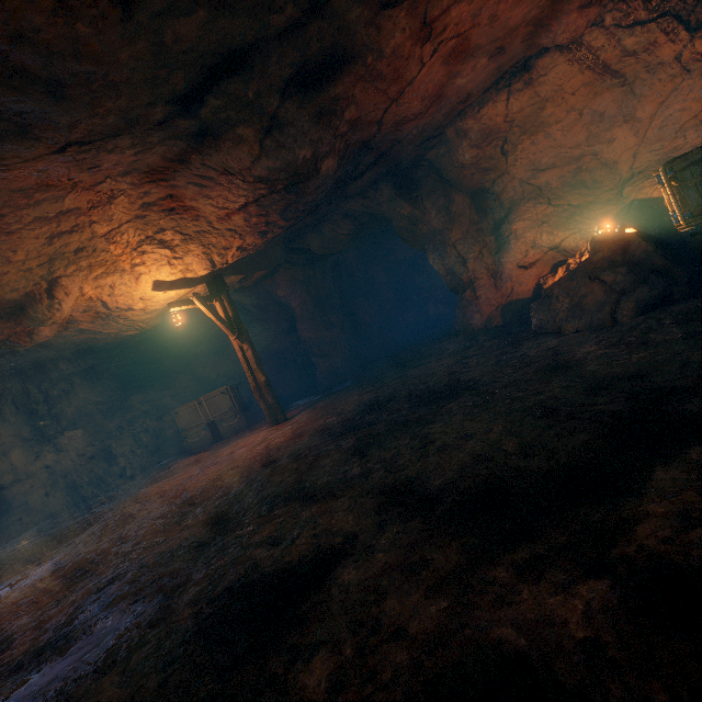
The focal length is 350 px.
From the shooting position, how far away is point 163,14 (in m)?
3.23

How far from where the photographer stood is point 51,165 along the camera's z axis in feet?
15.4

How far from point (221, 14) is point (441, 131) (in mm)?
6591

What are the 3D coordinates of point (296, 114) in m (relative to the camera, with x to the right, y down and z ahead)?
(-0.82, -3.57, 5.30)

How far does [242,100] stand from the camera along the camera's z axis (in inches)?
189

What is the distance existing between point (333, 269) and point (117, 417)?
37.4 ft

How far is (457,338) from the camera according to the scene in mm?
10430

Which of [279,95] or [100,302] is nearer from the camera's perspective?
[279,95]

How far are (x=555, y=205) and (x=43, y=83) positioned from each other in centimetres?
1005

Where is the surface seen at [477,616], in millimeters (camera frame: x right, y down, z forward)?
(569, 1194, 1575)

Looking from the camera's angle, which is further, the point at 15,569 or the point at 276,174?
the point at 15,569

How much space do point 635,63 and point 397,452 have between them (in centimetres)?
897

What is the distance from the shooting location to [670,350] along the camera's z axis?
349cm

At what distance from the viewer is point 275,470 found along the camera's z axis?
5246mm

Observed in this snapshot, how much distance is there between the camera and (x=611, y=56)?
682 cm

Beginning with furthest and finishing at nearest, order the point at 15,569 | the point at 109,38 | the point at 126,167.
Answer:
the point at 15,569 → the point at 126,167 → the point at 109,38

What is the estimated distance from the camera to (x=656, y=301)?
15.9 feet

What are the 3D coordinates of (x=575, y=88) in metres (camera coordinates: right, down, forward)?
(4.76, -5.58, 7.45)

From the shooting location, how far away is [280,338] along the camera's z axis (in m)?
15.7

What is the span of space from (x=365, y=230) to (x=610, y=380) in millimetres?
10404

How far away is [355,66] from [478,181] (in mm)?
5987

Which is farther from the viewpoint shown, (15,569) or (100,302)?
(100,302)

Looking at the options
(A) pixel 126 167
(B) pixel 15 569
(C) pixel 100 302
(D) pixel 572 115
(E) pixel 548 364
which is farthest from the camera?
(C) pixel 100 302
